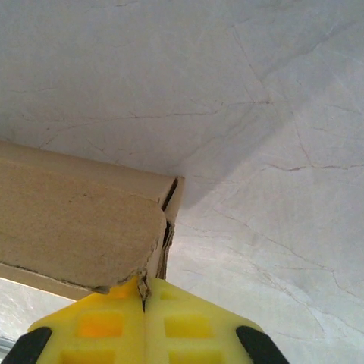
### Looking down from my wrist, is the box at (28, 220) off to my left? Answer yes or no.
Yes.

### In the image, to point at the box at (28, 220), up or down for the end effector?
Up.

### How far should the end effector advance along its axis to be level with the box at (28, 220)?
0.8 inches.

